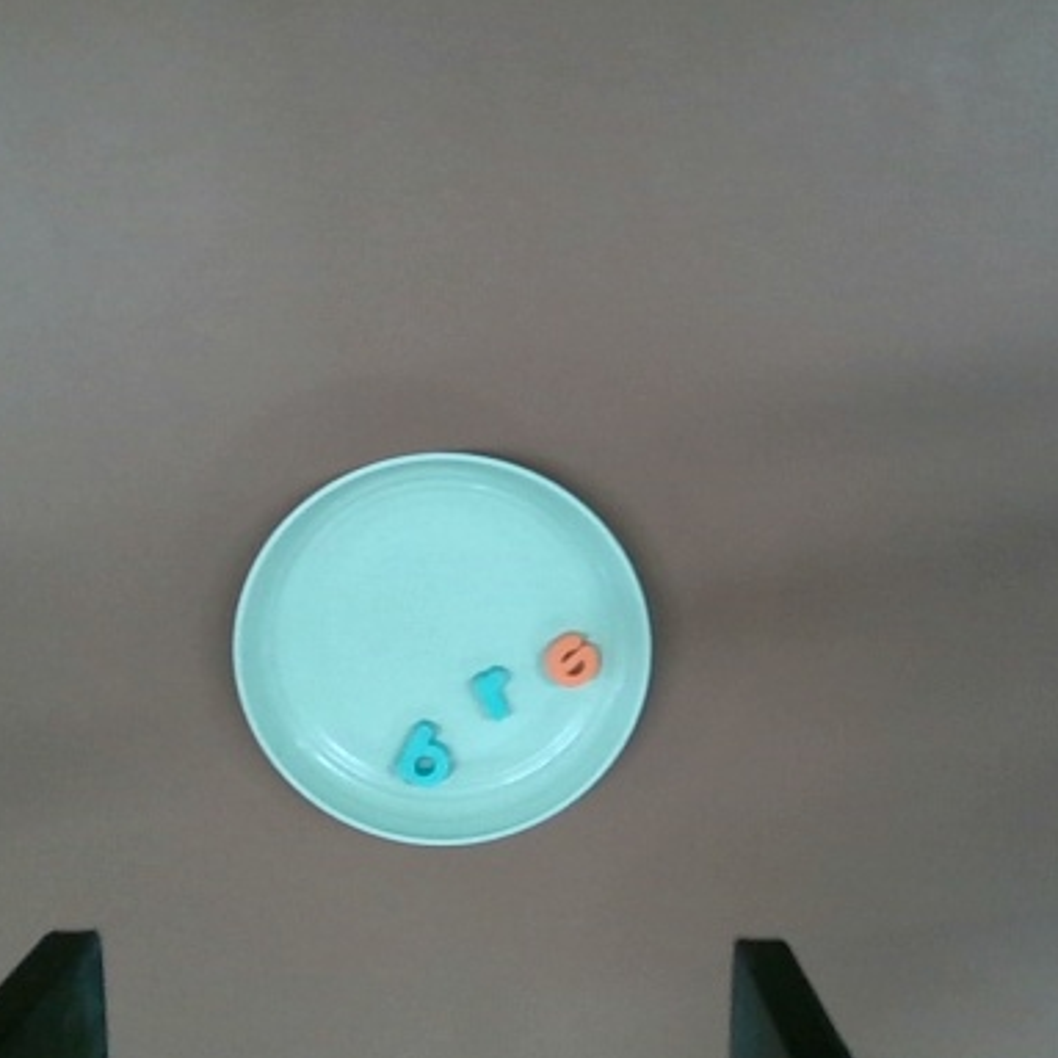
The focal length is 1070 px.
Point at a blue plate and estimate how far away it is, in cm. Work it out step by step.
Pixel: (440, 622)
Endpoints: (236, 649), (650, 649)
Apparent span = 650 - 236 = 414 px
Physical span: about 19.8 cm
Distance from the camera = focal length * physical span / apparent span = 1070 * 19.8 / 414 = 51.2 cm
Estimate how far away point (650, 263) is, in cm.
48.5
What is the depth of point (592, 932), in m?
0.582
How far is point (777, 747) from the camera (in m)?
0.553
